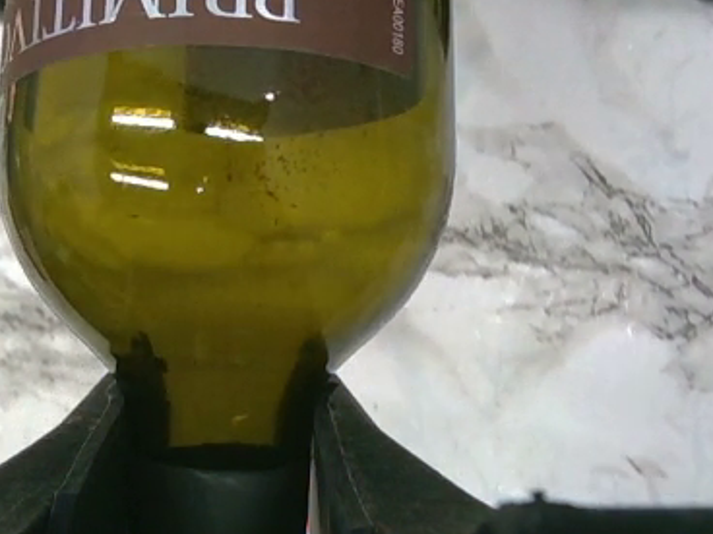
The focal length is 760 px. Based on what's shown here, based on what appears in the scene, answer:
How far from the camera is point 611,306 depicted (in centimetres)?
28.8

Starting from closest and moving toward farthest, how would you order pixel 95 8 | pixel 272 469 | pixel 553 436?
pixel 95 8 < pixel 272 469 < pixel 553 436

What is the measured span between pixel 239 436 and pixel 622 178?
8.62 inches

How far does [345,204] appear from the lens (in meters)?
0.101

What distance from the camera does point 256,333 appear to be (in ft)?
0.349

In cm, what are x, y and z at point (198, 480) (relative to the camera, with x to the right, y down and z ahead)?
(-2.3, 3.1, 10.9)

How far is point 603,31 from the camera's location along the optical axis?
29.5cm

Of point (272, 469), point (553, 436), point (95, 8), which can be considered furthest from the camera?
point (553, 436)

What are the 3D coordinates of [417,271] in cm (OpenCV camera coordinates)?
(0.9, 0.1, 12.3)

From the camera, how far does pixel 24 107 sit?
100 mm

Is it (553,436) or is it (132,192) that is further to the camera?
(553,436)

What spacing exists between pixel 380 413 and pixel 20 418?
14.9cm

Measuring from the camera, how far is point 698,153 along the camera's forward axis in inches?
11.40

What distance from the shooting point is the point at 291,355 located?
4.41 inches

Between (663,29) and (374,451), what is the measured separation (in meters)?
0.250

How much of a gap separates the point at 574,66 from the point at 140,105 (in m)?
0.235

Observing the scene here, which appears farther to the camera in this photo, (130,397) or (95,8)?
(130,397)

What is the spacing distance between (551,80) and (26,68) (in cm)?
23.2

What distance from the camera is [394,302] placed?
0.122m

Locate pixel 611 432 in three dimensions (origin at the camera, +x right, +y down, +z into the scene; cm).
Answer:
(9.1, 6.0, 28.5)

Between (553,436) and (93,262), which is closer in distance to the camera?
(93,262)

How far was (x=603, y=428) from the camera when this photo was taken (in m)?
0.285

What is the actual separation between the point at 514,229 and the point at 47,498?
0.769ft
